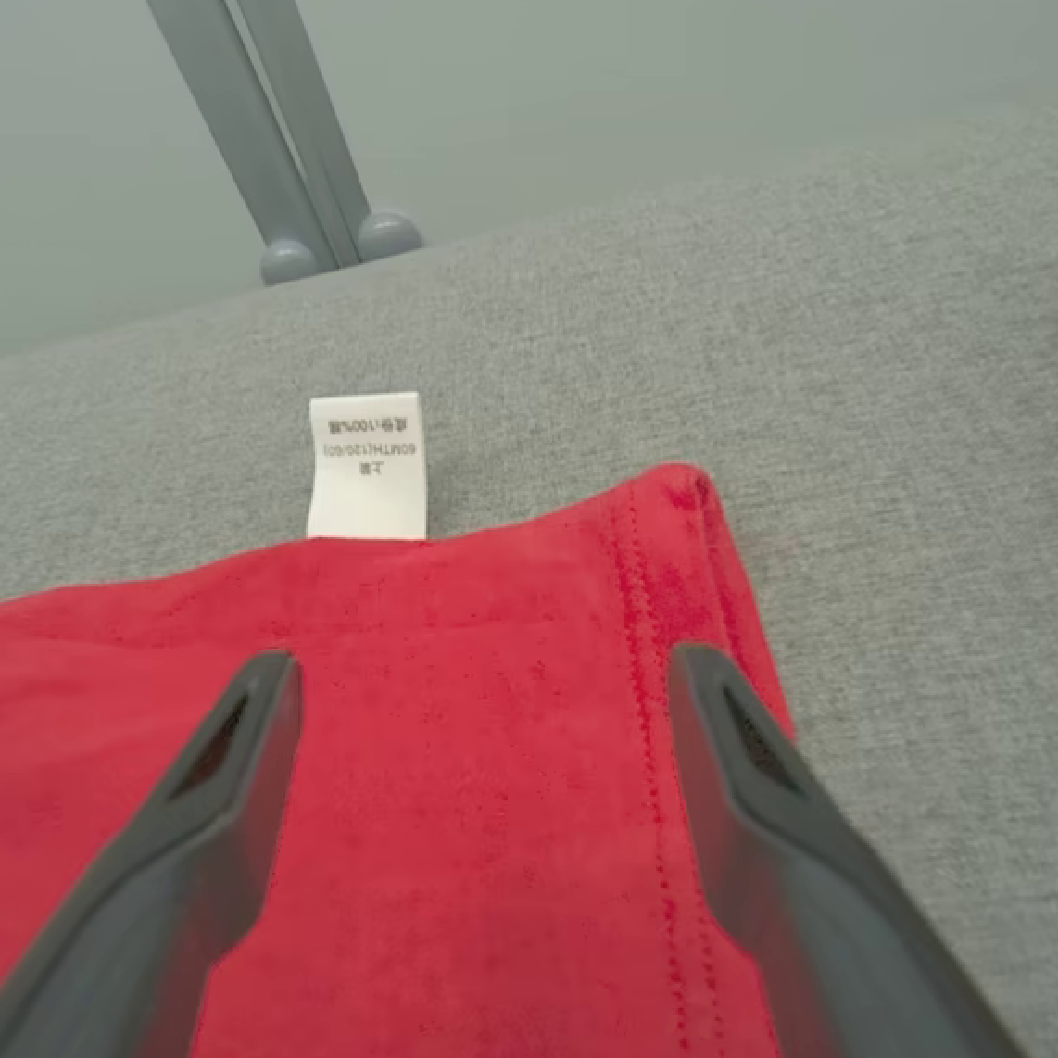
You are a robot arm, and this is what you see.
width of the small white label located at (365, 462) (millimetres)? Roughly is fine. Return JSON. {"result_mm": 25}
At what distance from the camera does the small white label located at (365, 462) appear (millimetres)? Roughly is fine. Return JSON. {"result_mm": 196}
